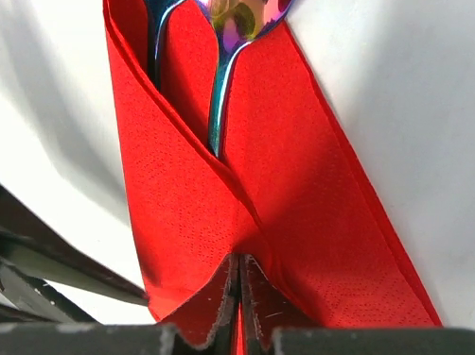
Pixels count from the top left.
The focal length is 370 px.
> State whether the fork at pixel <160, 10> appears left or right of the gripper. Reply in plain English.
To grasp the fork at pixel <160, 10>, the jaws have to slide left.
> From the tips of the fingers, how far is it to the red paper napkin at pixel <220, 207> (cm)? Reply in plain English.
The red paper napkin at pixel <220, 207> sits 2.8 centimetres from the gripper's fingertips.
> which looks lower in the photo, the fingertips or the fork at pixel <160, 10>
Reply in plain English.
In the photo, the fingertips appear lower than the fork at pixel <160, 10>.
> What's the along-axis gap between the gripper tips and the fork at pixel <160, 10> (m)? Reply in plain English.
Looking down the gripper's axis, the fingertips are behind the fork at pixel <160, 10> by 0.025 metres.
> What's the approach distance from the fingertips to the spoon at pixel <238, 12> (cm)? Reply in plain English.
The spoon at pixel <238, 12> lies ahead of the gripper tips, along the gripper axis, by 1.1 centimetres.
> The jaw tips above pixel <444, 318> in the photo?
Yes.
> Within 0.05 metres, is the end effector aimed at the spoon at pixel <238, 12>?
No.
